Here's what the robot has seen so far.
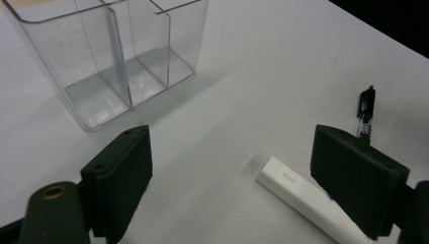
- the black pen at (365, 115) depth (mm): 249
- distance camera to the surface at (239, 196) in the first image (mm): 179
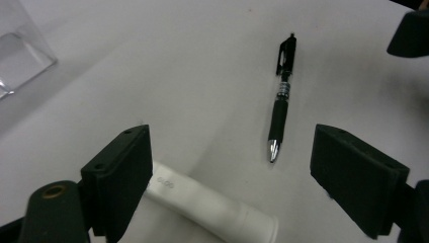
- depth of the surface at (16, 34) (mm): 148
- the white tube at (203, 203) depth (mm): 125
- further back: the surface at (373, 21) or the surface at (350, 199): surface at (373, 21)
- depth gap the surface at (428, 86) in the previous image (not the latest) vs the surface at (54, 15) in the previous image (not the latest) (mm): 63
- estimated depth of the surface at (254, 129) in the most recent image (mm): 180
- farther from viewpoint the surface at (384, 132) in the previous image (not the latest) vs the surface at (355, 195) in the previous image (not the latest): surface at (384, 132) in the previous image (not the latest)
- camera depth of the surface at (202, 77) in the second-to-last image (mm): 245
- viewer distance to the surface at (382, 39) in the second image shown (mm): 267
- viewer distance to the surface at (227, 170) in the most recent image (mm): 160
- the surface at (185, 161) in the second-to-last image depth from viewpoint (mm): 186
